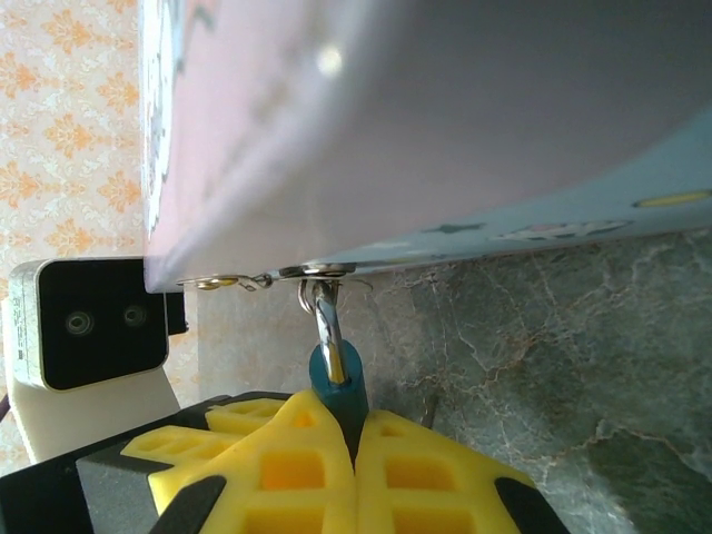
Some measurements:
Q1. Roughly how much farther back than the spot at x=394, y=474 is the spot at x=463, y=387? Roughly is fine.
A1. ~0.05 m

Q2. Roughly how much farther back than the spot at x=660, y=296 is the spot at x=483, y=260? Roughly is fine.
A2. ~0.04 m

Q3. Roughly how much farther back than the spot at x=623, y=472 is the spot at x=97, y=104? Roughly is fine.
A3. ~0.53 m

Q4. From the camera, how far is the spot at x=231, y=337? Roughly is fine.
A4. ~0.39 m

Q5. Next, the distance between the spot at x=97, y=104 and the spot at x=394, y=474. Roughly is fine.
A5. ~0.70 m

